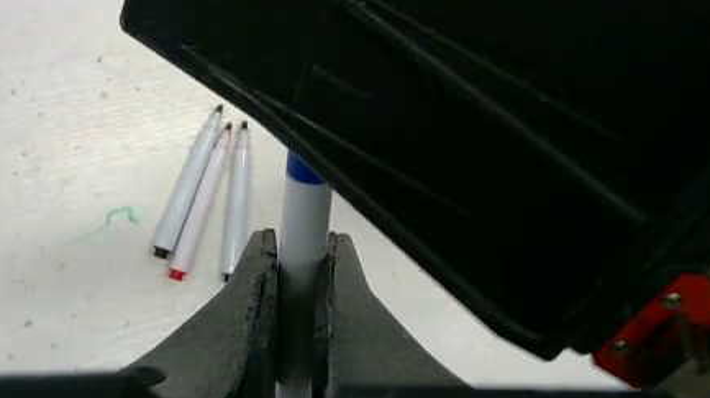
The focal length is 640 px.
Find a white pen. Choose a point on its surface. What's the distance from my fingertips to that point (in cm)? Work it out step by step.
Where the fingertips would meet: pixel (314, 251), depth ≈ 14.8 cm
White pen: pixel (184, 254), depth ≈ 32.7 cm
Ahead = object depth − fingertip depth = 32.7 − 14.8 = 17.9 cm
Right of the fingertips ≈ -7.6 cm
Down from the fingertips ≈ 3.1 cm
Total distance = √(ahead² + right² + down²) = √(17.9² + (-7.6)² + 3.1²) = 19.7 cm
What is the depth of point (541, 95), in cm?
7.7
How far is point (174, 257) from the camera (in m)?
0.33
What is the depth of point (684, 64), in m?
0.07
